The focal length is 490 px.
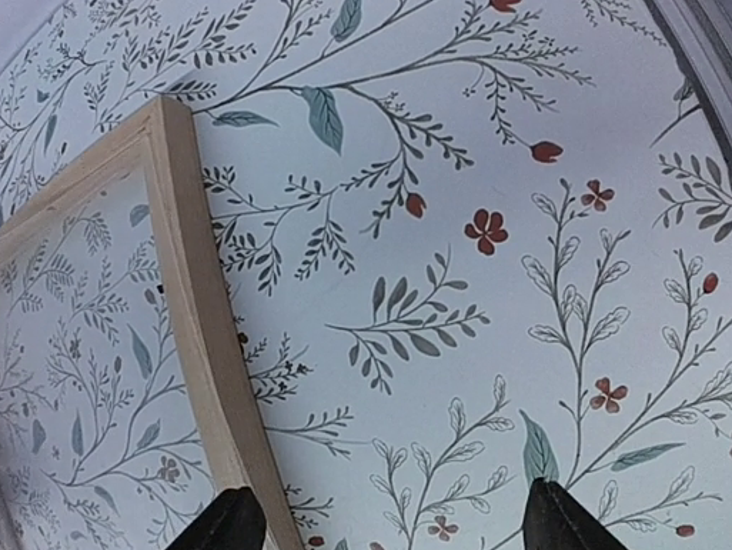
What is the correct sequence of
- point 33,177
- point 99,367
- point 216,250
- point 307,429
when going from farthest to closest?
point 33,177 > point 99,367 > point 216,250 > point 307,429

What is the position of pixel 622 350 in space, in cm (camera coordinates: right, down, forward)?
(9.5, 2.9, 16.2)

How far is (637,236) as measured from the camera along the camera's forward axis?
162 millimetres

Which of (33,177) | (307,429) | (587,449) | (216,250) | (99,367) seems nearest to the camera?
(587,449)

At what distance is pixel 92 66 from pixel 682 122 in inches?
14.26

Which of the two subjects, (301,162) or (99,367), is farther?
(99,367)

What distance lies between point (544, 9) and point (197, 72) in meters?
0.186

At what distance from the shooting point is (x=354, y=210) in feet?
0.677

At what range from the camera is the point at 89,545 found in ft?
0.897

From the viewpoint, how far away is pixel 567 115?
17.4cm

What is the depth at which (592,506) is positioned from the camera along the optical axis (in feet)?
0.531

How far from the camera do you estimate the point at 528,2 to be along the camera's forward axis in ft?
0.591

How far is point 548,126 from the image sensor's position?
0.578ft

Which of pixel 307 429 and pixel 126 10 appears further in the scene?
pixel 126 10

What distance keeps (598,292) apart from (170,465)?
231mm

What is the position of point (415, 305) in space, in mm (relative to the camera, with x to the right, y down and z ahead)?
(20, 12, 194)

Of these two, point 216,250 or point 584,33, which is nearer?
point 584,33

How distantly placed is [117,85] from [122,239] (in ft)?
0.350

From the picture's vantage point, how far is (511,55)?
0.183 m

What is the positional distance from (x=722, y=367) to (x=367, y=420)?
145 millimetres

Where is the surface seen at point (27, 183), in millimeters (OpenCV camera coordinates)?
(-267, -70, 315)

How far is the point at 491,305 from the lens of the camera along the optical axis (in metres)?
0.183

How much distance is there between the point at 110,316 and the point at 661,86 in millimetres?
307
